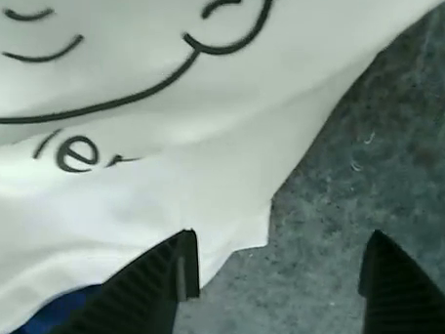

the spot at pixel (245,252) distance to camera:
18.7 cm
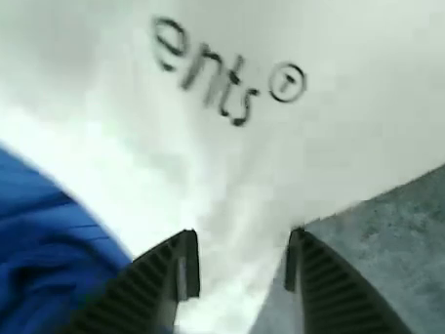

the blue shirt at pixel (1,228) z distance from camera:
16.4 cm
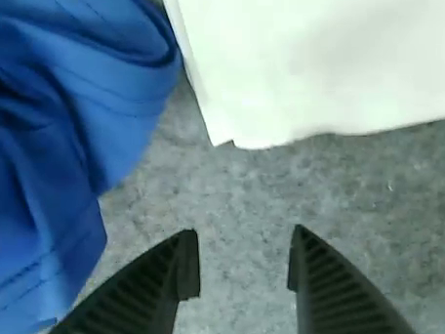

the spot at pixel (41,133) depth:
13.1 cm
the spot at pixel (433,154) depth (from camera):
16.8 cm
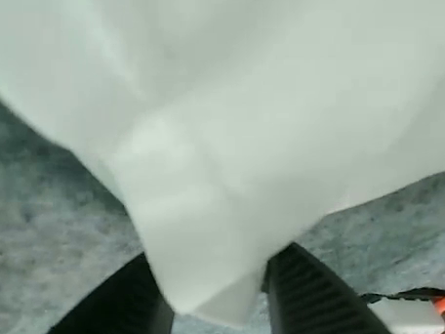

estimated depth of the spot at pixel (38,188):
9.6 cm
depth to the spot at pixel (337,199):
12.4 cm
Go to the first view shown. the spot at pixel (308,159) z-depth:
16.8 cm
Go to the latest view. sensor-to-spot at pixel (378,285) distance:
20.5 cm
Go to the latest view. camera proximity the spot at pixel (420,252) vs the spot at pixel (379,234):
The spot at pixel (379,234)
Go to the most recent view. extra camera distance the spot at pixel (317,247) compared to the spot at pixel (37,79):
8.0 cm
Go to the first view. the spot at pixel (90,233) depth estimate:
15.5 cm
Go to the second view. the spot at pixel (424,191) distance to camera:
17.9 cm
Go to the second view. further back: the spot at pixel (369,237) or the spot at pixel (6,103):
The spot at pixel (369,237)
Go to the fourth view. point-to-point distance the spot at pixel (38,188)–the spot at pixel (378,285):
16.4 cm
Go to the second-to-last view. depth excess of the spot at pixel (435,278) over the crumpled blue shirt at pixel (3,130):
7.4 cm
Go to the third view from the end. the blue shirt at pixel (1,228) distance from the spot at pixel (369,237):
14.7 cm
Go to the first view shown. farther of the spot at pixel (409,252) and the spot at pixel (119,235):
The spot at pixel (409,252)
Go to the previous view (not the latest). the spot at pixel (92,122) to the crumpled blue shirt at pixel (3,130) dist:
2.7 cm
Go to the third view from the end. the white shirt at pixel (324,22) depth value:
14.3 cm
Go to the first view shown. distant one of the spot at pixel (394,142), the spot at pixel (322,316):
The spot at pixel (322,316)
